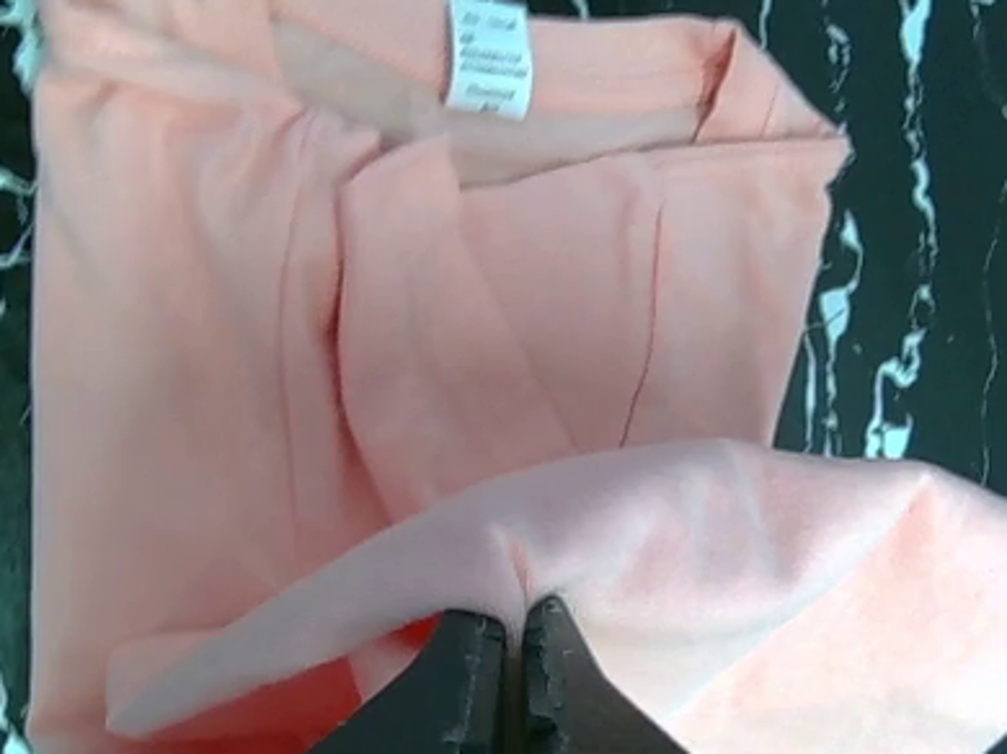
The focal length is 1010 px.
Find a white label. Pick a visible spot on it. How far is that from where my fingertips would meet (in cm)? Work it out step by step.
Where the fingertips would meet: pixel (517, 612), depth ≈ 14.9 cm
White label: pixel (489, 27), depth ≈ 30.1 cm
Forward = object depth − fingertip depth = 30.1 − 14.9 = 15.2 cm
Right of the fingertips ≈ -1.1 cm
Down from the fingertips ≈ -15.6 cm
Distance = √(forward² + right² + down²) = √(15.2² + (-1.1)² + (-15.6)²) = 21.8 cm
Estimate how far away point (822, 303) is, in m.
0.373
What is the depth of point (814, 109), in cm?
35.8
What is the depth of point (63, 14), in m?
0.246
